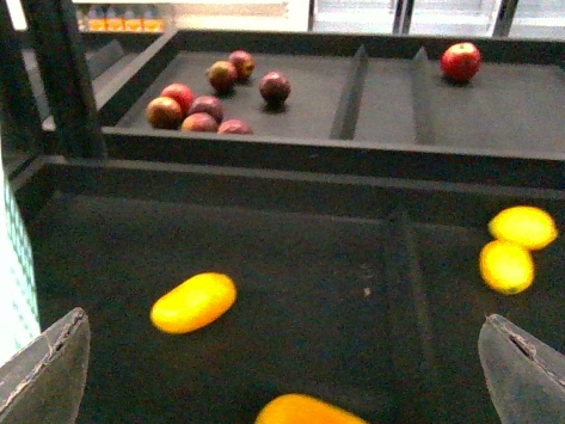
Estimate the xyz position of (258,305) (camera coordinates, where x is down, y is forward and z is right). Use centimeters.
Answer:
(12.6, 63.8, -3.3)

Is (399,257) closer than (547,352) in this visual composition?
No

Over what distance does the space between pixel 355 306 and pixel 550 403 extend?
0.569 meters

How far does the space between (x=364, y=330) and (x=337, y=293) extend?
72mm

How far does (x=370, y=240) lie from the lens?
0.761m

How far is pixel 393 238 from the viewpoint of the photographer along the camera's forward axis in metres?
0.727

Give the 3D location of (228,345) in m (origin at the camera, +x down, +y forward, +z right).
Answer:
(0.165, 0.578, -0.066)

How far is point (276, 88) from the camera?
1.008 meters

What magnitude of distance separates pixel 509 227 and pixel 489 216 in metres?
0.056

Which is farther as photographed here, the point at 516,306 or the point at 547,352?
the point at 516,306

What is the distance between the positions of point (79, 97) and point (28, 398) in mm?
764

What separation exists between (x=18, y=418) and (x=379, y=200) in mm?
737

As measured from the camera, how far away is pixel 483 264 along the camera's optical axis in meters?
0.672

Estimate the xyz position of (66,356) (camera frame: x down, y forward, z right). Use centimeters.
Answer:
(2.6, 8.3, -3.9)

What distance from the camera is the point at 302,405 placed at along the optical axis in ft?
1.549

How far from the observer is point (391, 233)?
2.440ft

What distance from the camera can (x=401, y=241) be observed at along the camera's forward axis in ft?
2.276

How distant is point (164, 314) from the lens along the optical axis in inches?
21.50

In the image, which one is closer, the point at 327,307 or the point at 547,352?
the point at 547,352

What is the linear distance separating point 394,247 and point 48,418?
65.9 centimetres

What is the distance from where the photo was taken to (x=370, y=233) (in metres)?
0.777
